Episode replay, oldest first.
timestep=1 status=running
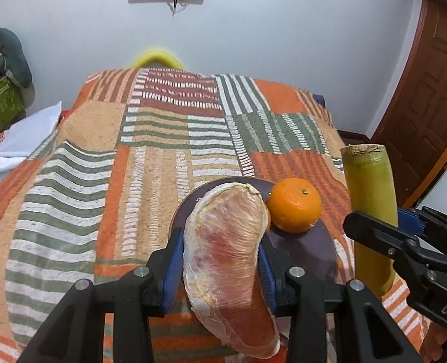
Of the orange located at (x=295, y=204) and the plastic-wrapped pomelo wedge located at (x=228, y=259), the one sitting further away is the orange.
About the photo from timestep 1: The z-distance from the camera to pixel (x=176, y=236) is 0.108 meters.
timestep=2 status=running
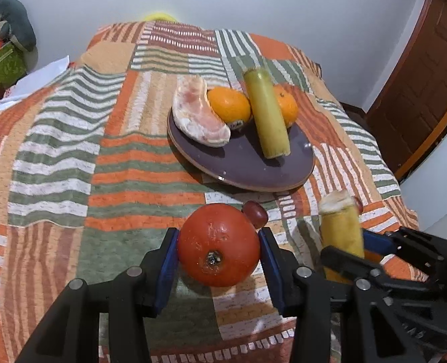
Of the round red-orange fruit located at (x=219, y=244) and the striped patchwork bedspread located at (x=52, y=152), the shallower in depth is the round red-orange fruit.
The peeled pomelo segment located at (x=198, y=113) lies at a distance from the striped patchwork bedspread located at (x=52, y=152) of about 0.178 meters.
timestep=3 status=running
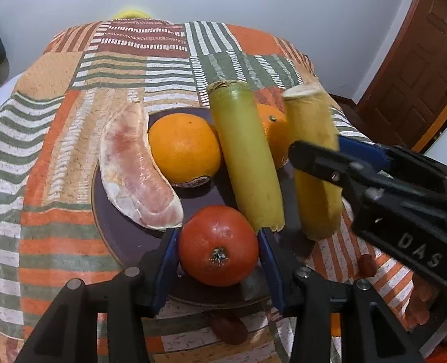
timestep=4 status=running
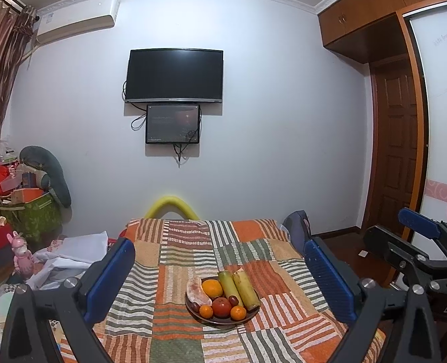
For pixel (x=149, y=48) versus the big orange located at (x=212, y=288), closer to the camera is the big orange located at (x=212, y=288).
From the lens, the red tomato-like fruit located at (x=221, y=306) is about 0.410 meters away.
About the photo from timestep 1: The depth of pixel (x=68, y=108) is 1.013 meters.
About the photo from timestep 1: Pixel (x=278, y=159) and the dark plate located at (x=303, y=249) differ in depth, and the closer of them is the dark plate located at (x=303, y=249).
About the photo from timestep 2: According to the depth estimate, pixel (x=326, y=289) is 0.064 meters from the camera.
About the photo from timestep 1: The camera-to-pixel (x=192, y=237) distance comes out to 0.103 meters.
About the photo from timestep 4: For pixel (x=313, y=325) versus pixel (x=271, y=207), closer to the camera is pixel (x=313, y=325).
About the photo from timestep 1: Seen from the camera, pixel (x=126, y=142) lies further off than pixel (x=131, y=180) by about 0.055 meters.
